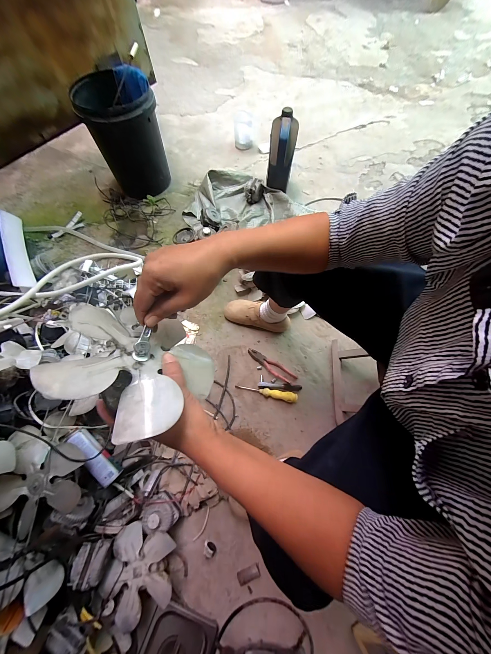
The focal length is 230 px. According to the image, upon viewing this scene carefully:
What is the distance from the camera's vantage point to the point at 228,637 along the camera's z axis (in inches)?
21.32

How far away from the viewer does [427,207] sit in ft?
0.689

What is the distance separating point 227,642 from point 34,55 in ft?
6.254

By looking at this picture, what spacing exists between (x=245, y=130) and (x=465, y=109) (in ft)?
4.124

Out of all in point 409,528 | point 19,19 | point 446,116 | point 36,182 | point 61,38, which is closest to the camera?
point 409,528

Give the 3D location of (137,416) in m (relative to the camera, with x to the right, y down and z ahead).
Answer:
(-0.105, 0.088, 0.225)

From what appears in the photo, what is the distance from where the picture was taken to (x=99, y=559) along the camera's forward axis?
0.515 metres

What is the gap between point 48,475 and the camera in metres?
0.496

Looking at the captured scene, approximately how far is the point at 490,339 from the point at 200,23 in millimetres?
2733

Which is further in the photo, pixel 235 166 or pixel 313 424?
pixel 235 166

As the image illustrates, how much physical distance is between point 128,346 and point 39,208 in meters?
1.248

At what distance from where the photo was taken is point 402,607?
0.536 ft

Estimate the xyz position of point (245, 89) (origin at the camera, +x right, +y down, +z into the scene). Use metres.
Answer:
(-0.003, -1.468, 1.418)

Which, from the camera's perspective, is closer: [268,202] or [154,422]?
[154,422]

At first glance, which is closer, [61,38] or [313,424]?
[313,424]

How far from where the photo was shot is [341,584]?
20.6cm

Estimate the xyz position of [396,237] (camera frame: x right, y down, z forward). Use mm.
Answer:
(162, -96, 247)

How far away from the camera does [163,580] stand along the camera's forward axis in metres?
0.520

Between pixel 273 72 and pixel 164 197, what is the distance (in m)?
1.185

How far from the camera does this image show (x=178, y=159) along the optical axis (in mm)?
1214

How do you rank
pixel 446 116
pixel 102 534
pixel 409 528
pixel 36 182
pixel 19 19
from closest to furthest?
pixel 409 528
pixel 102 534
pixel 19 19
pixel 36 182
pixel 446 116

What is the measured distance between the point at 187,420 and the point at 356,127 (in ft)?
5.777

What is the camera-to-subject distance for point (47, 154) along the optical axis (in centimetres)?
115.1
